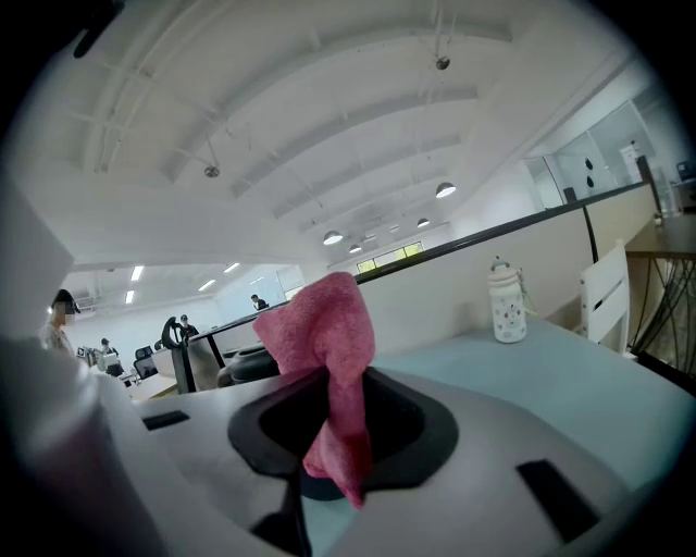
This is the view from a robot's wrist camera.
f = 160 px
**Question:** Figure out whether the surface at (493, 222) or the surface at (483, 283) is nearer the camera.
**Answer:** The surface at (483, 283).

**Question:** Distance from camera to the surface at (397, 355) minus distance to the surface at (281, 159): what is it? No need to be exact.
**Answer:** Approx. -215 cm.

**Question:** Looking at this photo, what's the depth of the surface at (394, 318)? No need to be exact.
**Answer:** Approx. 47 cm.

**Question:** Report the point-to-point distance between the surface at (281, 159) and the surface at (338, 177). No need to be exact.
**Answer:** Approx. 158 cm.

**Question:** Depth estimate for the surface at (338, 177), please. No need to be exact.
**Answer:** Approx. 374 cm.

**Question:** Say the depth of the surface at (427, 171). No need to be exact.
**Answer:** Approx. 399 cm.

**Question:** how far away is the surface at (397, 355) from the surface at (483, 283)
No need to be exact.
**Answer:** Approx. 33 cm.

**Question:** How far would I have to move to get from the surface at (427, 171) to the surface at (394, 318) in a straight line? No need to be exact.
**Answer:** Approx. 540 cm.

